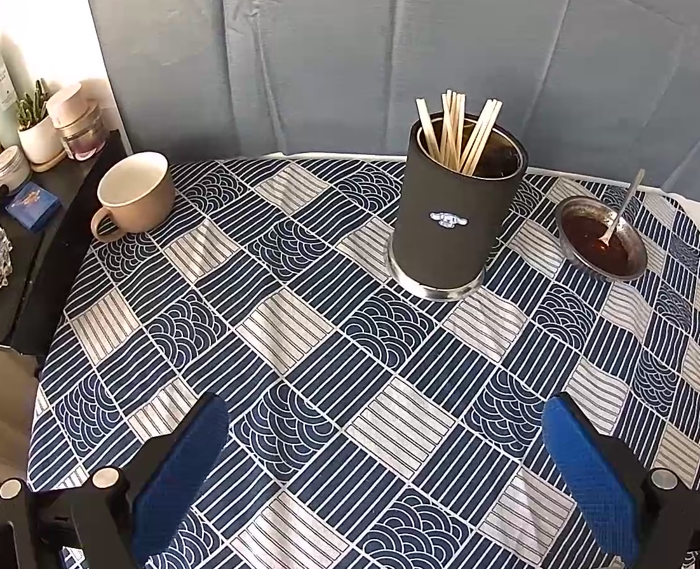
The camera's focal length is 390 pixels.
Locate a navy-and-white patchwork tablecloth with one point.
[320, 381]

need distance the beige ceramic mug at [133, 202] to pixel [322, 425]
Roughly 31.8cm in a straight line.

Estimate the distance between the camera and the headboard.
I don't see the headboard anywhere in the frame.

